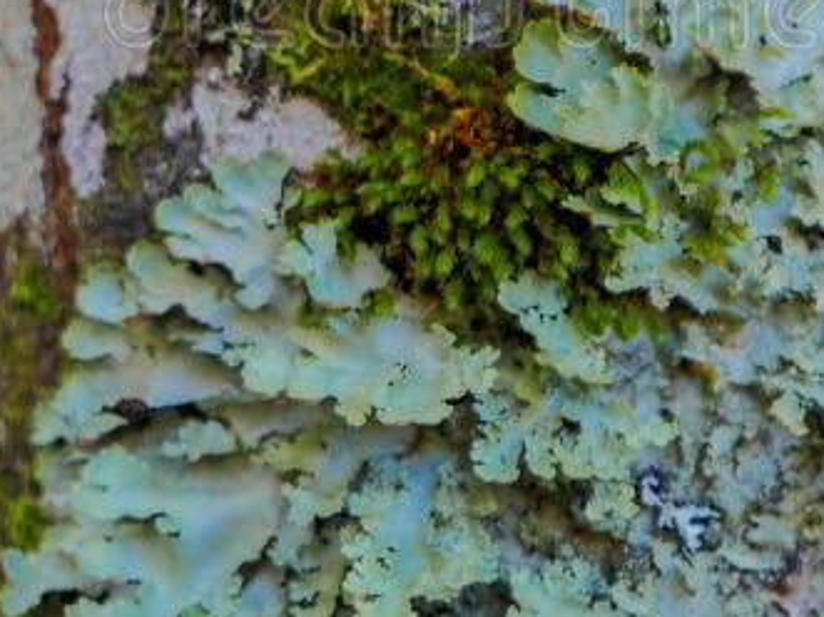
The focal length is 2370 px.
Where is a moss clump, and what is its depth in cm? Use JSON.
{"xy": [461, 190], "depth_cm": 42.6}
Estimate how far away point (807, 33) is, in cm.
43.9
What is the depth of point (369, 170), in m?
0.432
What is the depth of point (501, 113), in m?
0.429
